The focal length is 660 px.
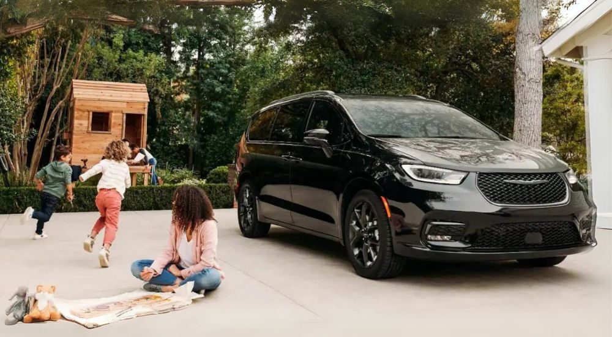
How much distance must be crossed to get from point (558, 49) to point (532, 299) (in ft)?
23.4

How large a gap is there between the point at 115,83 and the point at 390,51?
8.55m

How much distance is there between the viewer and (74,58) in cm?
2431

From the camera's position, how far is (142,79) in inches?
1066

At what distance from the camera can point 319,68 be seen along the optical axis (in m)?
20.4

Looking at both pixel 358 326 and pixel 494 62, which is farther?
pixel 494 62

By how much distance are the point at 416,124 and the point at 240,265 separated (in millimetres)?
2462

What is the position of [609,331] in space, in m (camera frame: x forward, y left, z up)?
(4.52, -2.09, -1.12)

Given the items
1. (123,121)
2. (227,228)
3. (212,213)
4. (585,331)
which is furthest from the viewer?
(123,121)

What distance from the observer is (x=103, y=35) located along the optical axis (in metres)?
25.7

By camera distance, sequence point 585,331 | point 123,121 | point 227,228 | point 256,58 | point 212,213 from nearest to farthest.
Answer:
point 585,331, point 212,213, point 227,228, point 123,121, point 256,58

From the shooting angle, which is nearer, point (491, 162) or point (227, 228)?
point (491, 162)

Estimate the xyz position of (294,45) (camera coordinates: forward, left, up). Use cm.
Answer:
(2047, 37, 382)

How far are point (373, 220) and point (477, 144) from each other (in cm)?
137

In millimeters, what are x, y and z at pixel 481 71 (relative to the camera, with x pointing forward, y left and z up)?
(20766, -5538, 3064)

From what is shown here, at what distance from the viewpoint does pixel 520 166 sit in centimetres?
598

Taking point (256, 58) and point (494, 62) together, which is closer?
point (494, 62)

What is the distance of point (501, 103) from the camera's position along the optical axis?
809 inches

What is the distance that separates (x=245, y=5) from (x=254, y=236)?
553 centimetres

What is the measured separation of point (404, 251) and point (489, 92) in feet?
52.2

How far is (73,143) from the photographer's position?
62.6 ft

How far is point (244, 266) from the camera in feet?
23.5

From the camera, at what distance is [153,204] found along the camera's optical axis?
15.3m
